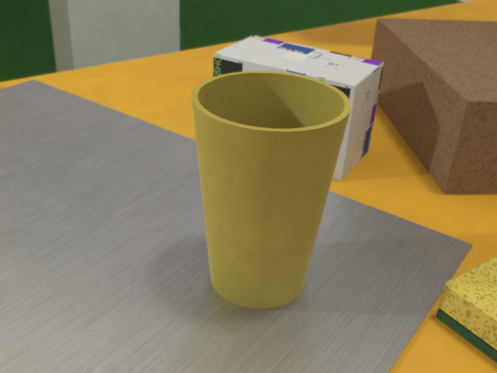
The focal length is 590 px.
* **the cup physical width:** 2.5 inches
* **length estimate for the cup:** 4.8 inches
